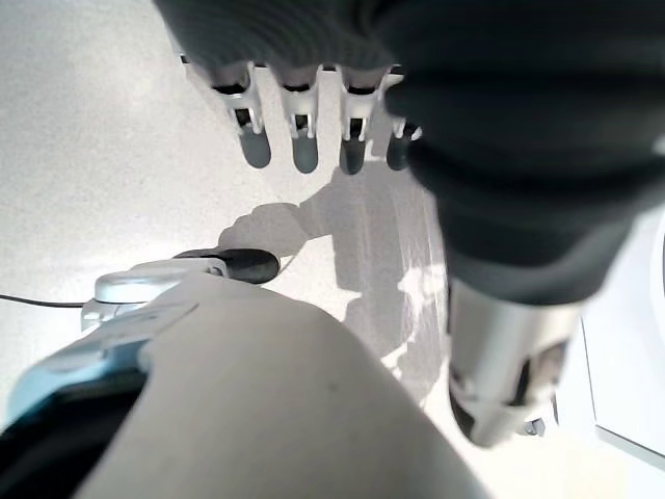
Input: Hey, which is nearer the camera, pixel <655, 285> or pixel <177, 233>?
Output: pixel <655, 285>
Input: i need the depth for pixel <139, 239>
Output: about 56.5 centimeters
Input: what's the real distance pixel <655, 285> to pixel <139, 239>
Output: about 79.5 centimeters
